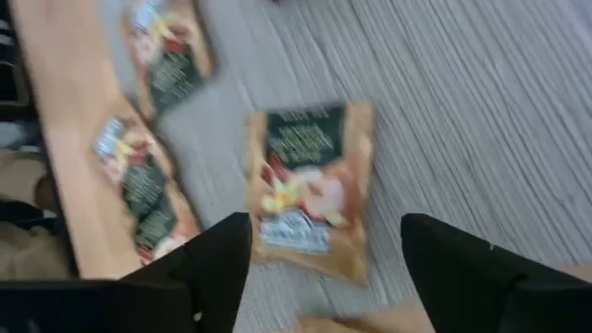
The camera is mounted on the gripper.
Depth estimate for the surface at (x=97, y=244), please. 0.245 meters
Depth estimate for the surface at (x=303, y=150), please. 0.149 meters
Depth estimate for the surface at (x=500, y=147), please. 0.113 meters
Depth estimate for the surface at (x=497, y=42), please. 0.113 meters
